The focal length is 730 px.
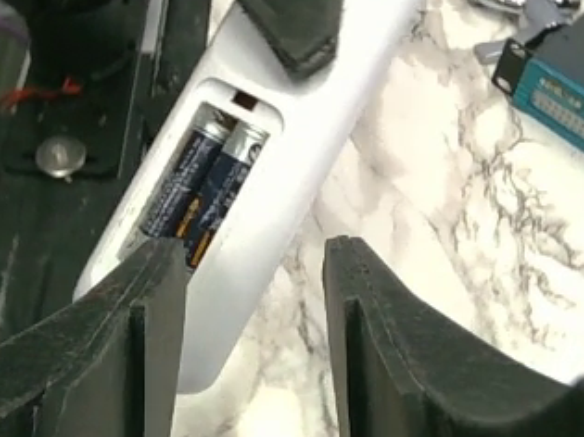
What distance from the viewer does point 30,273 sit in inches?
15.77

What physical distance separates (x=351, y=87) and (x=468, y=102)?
1.103 ft

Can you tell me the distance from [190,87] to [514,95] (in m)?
0.350

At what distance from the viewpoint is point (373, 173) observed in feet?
1.478

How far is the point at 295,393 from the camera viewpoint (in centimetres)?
37.3

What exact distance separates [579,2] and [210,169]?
45.1 centimetres

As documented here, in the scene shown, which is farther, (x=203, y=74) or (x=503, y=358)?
(x=203, y=74)

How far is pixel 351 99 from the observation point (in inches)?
6.77

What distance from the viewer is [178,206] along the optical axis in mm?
174

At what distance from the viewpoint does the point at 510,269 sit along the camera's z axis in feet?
1.372

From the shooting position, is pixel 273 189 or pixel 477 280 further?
pixel 477 280

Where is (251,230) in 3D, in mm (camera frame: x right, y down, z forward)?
(-10, 3, 171)

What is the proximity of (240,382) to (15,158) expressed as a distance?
19.3cm

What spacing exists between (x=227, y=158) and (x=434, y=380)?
0.345 ft

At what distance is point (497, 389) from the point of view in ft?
0.239

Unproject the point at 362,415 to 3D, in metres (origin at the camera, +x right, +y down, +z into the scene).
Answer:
(0.009, 0.025, 0.095)

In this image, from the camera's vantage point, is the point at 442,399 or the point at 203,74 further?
the point at 203,74

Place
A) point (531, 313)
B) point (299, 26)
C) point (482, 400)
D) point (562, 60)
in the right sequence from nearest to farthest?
point (482, 400) → point (299, 26) → point (531, 313) → point (562, 60)

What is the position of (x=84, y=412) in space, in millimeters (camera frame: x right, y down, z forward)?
(-21, 20, 75)

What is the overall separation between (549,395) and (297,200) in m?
0.108

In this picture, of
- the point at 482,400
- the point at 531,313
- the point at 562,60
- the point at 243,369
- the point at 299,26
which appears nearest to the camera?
the point at 482,400

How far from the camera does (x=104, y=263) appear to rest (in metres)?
0.179

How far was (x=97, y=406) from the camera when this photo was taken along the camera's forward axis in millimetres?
80
